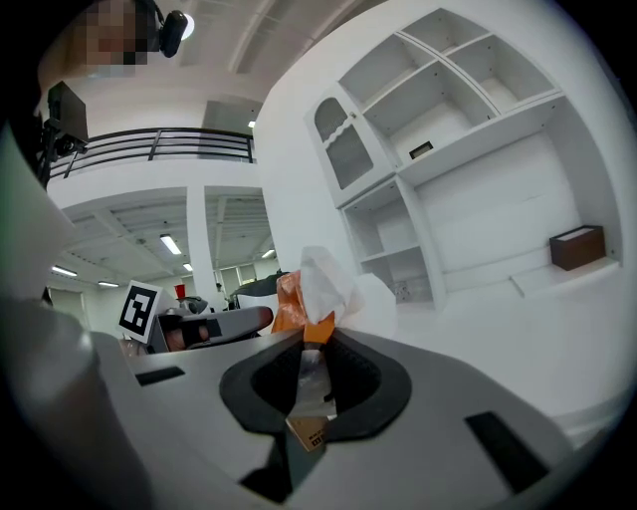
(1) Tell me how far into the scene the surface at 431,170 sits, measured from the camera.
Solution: Roughly 45.2 cm
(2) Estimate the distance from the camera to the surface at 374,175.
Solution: Roughly 49.4 cm
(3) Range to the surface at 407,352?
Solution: Roughly 6.2 cm
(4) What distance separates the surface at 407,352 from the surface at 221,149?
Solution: Roughly 297.0 cm
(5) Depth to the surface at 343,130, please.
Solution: Roughly 55.0 cm
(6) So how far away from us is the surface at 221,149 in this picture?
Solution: Roughly 186.0 cm
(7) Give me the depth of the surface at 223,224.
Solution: Roughly 274.1 cm
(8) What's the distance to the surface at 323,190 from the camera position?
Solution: Roughly 105.6 cm
